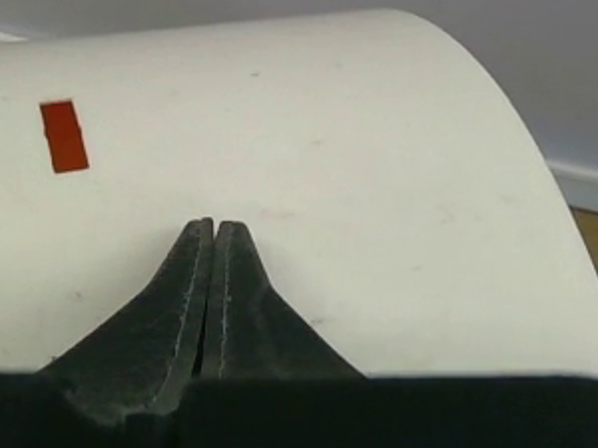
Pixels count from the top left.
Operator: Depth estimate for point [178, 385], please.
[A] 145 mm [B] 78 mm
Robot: B
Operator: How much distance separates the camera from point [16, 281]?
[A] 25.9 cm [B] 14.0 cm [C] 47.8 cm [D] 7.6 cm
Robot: B
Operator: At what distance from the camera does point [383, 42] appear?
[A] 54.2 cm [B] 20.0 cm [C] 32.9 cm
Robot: B
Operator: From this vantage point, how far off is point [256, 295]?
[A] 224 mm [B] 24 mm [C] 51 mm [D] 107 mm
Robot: D
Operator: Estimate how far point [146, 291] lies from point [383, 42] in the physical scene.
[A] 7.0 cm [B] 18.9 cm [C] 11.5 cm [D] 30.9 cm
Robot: C
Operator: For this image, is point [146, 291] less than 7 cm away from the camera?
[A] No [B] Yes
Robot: A
